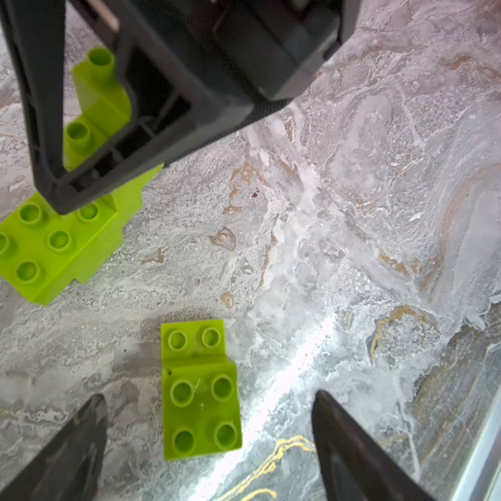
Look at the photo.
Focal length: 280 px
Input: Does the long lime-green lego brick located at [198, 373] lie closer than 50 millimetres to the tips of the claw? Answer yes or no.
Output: yes
